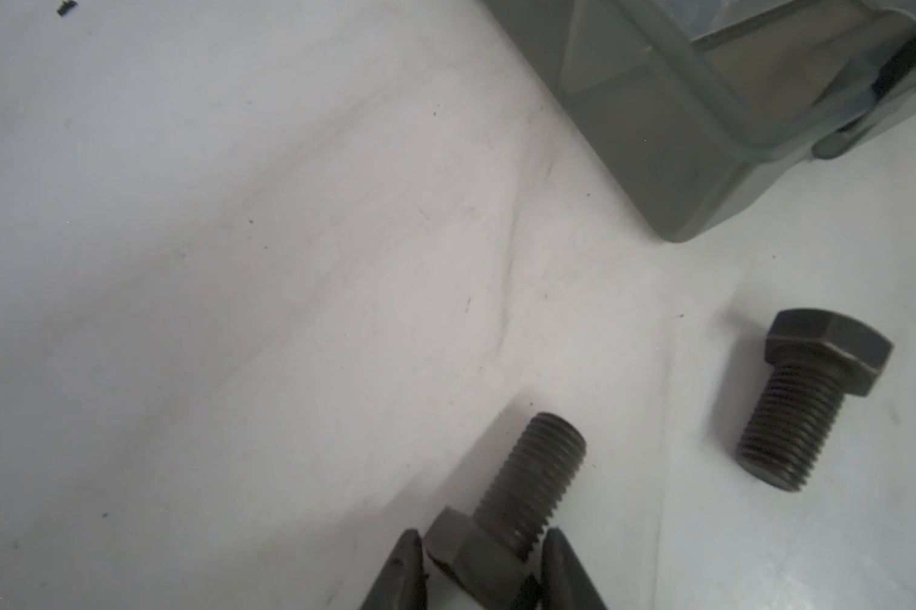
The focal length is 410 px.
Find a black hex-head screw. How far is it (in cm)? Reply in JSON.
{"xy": [828, 354], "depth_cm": 9.3}
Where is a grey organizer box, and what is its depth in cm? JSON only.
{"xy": [650, 65], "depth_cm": 9.6}
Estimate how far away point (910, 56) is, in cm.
8.6
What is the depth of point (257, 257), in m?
0.12
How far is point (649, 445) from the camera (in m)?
0.11
